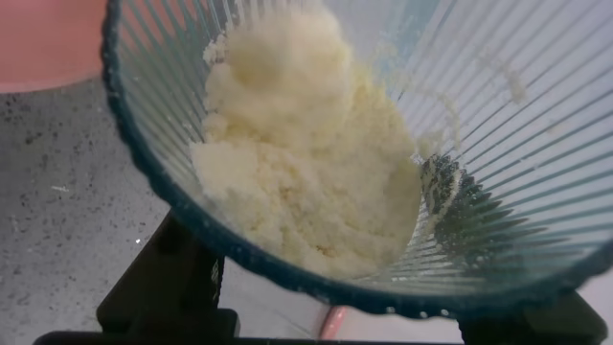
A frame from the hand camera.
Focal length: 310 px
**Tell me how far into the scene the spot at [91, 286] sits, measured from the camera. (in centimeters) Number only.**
21.8

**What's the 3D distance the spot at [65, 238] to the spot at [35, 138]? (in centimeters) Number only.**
6.6

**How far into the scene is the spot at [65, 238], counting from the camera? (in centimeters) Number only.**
19.1

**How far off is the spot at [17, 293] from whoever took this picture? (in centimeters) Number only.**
17.8

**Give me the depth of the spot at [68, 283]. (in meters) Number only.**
0.203

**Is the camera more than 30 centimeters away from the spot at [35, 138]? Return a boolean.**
false

